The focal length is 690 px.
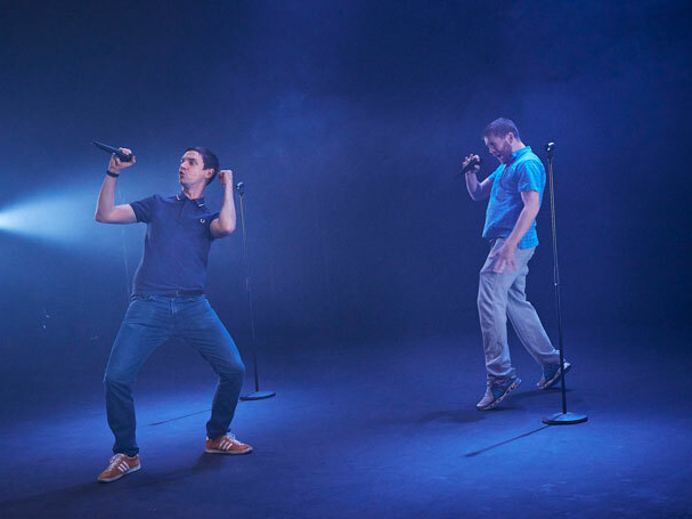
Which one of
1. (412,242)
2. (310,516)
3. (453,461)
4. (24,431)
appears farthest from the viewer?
(412,242)

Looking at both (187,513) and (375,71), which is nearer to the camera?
(187,513)

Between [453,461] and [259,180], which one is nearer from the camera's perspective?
[453,461]

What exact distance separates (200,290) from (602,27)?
552 cm

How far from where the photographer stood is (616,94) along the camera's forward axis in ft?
22.9

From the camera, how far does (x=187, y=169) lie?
10.8ft

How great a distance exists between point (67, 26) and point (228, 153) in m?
2.32

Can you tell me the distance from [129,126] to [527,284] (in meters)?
5.08

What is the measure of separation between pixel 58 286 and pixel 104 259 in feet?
2.24

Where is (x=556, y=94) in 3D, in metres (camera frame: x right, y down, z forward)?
(2.19, -1.72, 7.20)

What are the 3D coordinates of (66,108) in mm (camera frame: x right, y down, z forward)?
(-3344, -1802, 8130)

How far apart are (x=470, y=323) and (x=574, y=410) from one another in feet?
13.3

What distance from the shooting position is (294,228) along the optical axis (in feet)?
28.3

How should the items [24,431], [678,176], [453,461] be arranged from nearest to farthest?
[453,461], [24,431], [678,176]

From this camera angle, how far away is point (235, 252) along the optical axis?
8886 mm

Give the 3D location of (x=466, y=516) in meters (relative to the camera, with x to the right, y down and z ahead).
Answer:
(0.40, 0.85, 2.30)

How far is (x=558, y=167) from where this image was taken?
7314 mm

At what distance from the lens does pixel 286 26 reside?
25.6ft

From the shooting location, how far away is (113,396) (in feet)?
9.68

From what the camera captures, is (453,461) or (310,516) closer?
(310,516)

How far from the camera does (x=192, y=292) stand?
10.5 ft

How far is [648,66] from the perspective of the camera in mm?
6858

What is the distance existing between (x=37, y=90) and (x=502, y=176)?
605 cm
